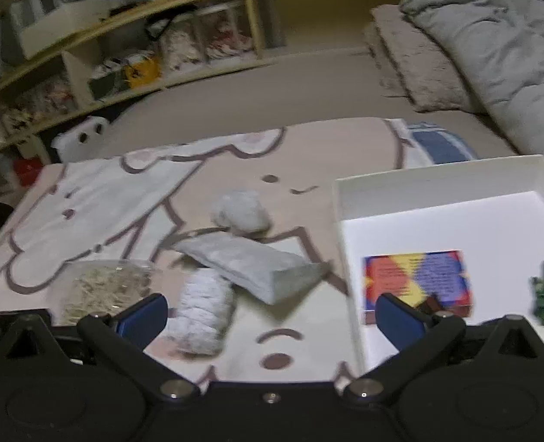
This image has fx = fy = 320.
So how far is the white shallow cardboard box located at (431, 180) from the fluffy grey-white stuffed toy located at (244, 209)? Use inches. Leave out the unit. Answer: 8.0
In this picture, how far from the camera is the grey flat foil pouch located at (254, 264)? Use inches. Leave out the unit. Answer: 10.9
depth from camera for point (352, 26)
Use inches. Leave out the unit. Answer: 41.3
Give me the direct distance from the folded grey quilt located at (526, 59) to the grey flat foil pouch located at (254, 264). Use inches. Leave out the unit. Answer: 22.5
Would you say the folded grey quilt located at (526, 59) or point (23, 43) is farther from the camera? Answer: point (23, 43)
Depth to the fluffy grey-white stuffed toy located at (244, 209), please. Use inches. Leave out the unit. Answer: 13.0
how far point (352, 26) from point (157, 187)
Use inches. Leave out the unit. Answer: 40.7
